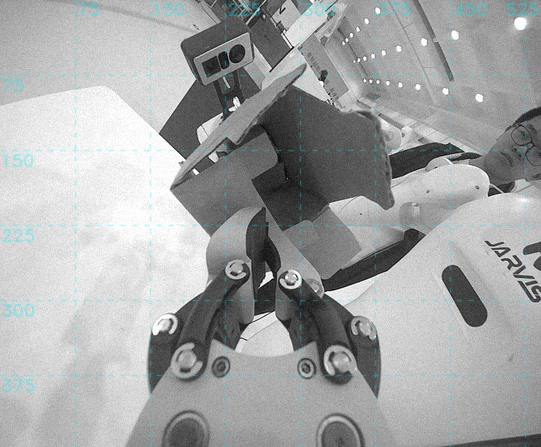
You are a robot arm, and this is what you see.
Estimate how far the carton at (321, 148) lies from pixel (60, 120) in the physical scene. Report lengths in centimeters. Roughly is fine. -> around 62 centimeters
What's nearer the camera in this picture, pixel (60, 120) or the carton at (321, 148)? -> the carton at (321, 148)
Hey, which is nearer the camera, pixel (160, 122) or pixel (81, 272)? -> pixel (81, 272)
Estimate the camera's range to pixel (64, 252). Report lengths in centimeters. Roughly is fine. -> around 34 centimeters
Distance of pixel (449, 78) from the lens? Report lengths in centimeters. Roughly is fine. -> around 461 centimeters
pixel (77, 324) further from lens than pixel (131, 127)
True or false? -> false
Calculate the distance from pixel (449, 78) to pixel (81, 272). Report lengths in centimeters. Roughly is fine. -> around 762 centimeters
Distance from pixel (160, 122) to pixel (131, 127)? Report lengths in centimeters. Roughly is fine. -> around 136 centimeters
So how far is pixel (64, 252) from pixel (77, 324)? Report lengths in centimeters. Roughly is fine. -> around 13 centimeters
